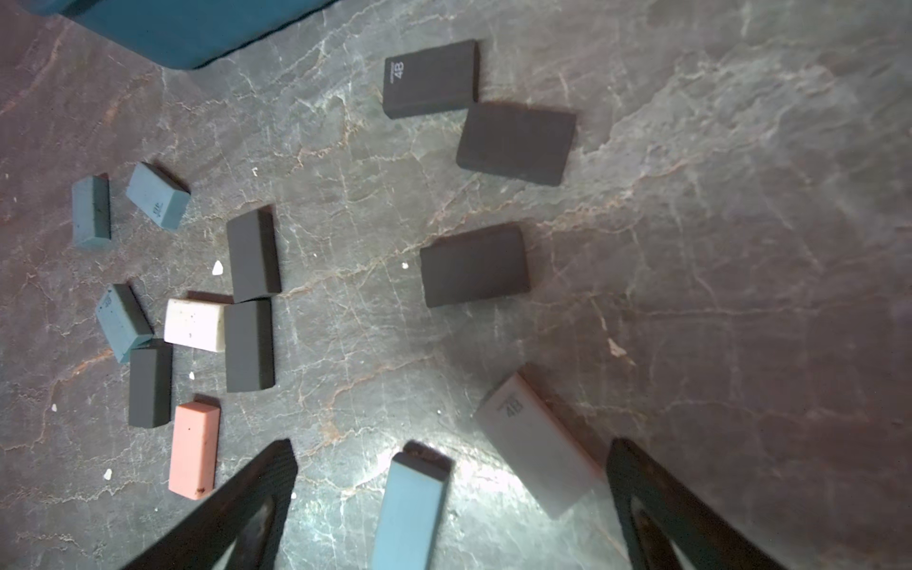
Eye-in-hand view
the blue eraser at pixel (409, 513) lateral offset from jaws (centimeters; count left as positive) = +1.8
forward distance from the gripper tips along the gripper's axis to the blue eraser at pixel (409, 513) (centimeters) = 1.6
